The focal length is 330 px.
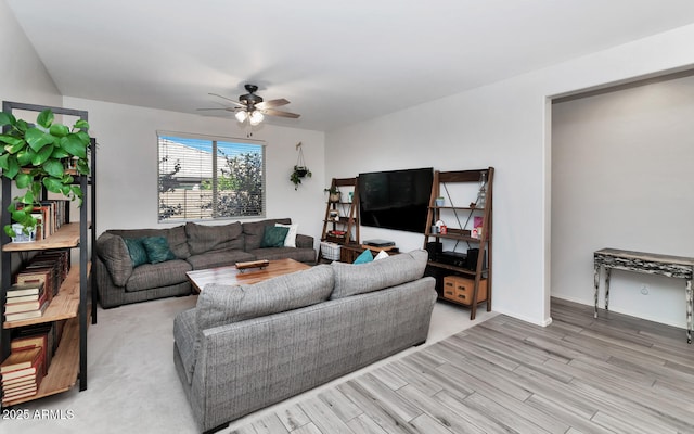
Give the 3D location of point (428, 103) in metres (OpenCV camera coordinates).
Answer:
(1.12, -1.56, 4.48)

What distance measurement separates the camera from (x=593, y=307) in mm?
3891

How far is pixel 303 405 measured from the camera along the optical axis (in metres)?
2.06

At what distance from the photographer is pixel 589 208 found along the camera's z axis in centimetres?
394

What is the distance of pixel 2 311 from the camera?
195 centimetres

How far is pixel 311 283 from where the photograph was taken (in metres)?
2.09

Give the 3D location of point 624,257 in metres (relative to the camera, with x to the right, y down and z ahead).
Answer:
(2.82, 0.41, 3.32)

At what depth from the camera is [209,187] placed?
5434 mm

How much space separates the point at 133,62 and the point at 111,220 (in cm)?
248

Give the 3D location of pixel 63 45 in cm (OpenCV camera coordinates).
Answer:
(-244, -148, 280)

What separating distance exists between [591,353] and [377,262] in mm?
2020

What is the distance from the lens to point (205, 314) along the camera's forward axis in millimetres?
1747

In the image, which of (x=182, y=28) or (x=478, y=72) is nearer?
(x=182, y=28)

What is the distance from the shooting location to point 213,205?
18.0 feet

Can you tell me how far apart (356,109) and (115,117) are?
341 cm

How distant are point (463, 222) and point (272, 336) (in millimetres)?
2976

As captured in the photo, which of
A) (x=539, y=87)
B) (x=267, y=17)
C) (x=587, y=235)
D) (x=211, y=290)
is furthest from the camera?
(x=587, y=235)

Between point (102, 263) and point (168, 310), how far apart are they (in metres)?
0.93

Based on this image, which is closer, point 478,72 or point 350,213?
point 478,72

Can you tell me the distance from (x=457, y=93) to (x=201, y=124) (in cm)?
391

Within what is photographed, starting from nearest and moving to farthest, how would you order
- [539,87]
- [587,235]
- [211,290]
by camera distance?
[211,290] < [539,87] < [587,235]

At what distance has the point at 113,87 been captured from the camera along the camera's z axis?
3883 mm

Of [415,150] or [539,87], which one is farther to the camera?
[415,150]
